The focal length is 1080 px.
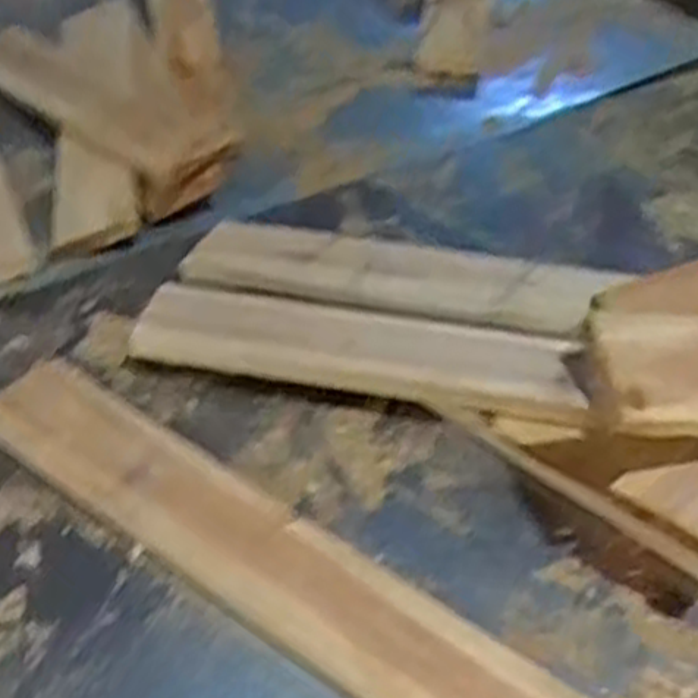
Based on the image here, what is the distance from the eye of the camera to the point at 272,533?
0.757 metres

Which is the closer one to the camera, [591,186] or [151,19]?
[591,186]

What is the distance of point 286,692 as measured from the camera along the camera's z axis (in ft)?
2.180

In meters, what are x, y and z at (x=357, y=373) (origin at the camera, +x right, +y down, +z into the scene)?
(0.007, 0.020, 0.875)

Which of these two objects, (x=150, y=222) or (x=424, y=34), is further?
(x=424, y=34)

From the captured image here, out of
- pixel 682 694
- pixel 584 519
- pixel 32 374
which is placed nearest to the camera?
pixel 682 694

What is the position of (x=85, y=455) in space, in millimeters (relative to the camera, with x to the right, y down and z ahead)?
(-201, 81, 826)

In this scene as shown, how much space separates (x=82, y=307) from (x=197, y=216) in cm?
18.7

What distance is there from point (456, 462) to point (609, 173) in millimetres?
468

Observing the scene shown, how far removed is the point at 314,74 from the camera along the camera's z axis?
144.9 centimetres

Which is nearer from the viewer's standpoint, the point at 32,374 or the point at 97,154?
the point at 32,374

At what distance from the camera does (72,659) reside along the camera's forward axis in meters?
0.700

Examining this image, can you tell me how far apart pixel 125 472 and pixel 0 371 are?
21.1 centimetres

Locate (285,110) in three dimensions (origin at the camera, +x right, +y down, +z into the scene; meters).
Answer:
(-0.084, -0.314, 1.447)

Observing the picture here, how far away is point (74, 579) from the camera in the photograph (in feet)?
2.479

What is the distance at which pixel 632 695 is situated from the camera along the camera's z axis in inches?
26.67

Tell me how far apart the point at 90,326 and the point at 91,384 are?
0.431 ft

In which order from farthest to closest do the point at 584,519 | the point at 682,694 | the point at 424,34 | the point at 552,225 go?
the point at 424,34 > the point at 552,225 > the point at 584,519 > the point at 682,694

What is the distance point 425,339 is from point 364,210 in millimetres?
258

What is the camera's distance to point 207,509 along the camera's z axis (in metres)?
0.772

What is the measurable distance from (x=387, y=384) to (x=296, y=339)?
0.308 ft

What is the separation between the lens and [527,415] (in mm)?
841

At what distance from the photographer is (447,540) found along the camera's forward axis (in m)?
0.779
